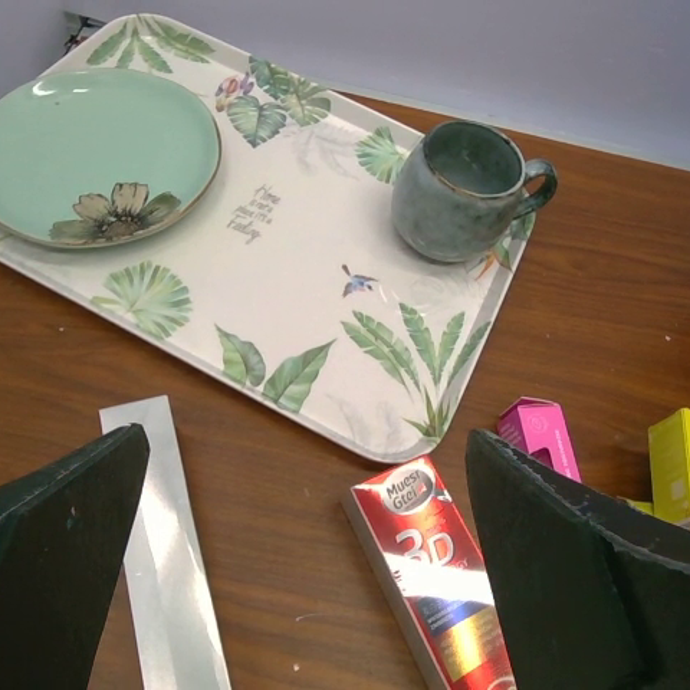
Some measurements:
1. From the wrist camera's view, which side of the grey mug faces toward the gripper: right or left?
left
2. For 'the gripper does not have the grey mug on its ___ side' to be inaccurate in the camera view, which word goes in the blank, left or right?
right
